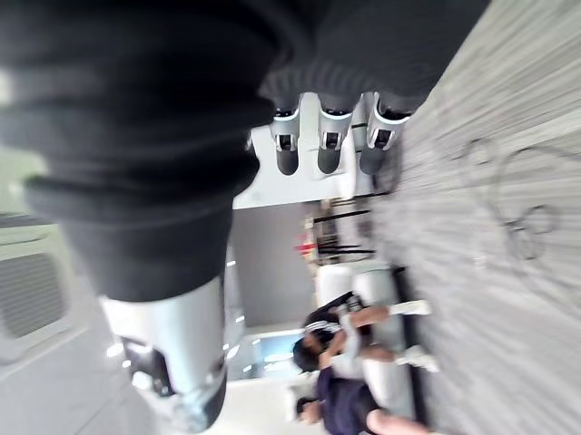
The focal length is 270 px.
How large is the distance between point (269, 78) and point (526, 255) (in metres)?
1.168

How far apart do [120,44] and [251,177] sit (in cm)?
3.5

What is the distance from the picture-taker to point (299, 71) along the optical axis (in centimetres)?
6.7

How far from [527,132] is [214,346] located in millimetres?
1124

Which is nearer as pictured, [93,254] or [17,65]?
[17,65]

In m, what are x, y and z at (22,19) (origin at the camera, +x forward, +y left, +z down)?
(0.038, 0.037, -0.030)

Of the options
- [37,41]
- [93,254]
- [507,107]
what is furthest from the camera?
[507,107]

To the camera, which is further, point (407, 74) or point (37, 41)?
point (407, 74)

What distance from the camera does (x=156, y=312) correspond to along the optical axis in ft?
0.254

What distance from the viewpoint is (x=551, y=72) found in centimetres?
74.1

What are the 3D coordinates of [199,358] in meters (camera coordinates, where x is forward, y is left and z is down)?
(0.091, 0.027, 0.043)

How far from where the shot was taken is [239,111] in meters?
0.055

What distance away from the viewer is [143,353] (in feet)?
0.279

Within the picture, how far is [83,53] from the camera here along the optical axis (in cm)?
4.1

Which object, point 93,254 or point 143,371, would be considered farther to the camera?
point 143,371

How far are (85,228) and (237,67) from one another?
47 mm

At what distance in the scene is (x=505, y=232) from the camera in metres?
0.958

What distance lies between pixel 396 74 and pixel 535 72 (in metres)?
1.085

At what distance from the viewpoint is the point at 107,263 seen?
0.218 feet

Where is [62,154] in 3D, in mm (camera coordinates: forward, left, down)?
(50, 40, -13)

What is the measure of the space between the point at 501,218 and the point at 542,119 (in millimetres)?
336

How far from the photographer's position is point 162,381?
0.297 ft

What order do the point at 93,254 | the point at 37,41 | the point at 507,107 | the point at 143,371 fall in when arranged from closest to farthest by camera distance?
1. the point at 37,41
2. the point at 93,254
3. the point at 143,371
4. the point at 507,107
